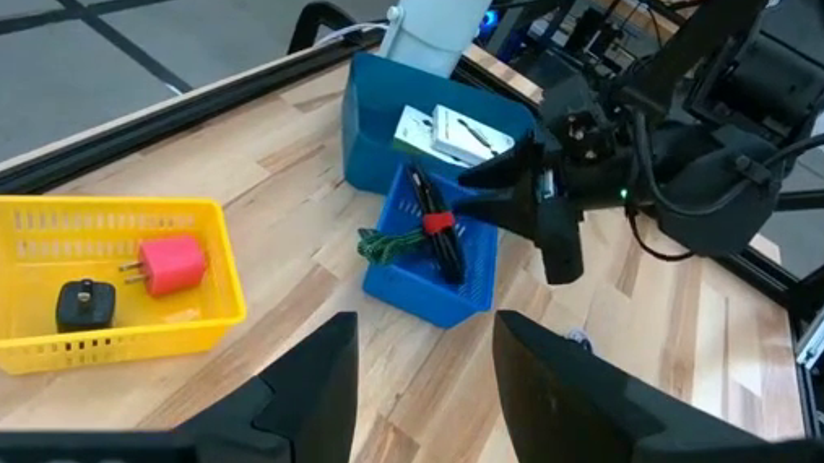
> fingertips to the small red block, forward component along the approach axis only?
approximately 25.8 cm
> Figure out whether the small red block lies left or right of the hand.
left
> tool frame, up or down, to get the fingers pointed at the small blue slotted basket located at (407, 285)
down
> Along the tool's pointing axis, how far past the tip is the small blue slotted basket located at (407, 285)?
approximately 31.0 cm
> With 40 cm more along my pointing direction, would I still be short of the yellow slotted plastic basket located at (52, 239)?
no
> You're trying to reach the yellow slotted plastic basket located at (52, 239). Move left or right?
left
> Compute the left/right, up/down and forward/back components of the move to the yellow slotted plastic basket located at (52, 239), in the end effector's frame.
24.4 cm left; 6.7 cm down; 25.0 cm forward
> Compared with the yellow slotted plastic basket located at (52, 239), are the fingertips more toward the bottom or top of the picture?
bottom
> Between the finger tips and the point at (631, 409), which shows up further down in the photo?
the point at (631, 409)
